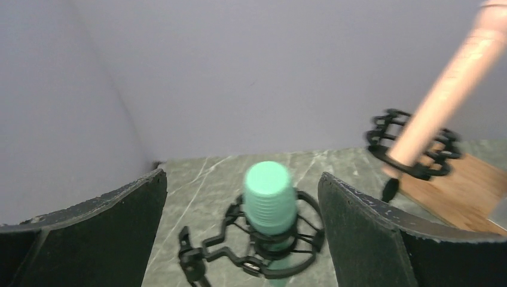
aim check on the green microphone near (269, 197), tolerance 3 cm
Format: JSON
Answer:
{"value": false}
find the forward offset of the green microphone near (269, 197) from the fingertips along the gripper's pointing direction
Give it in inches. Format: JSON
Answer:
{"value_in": 0.4}
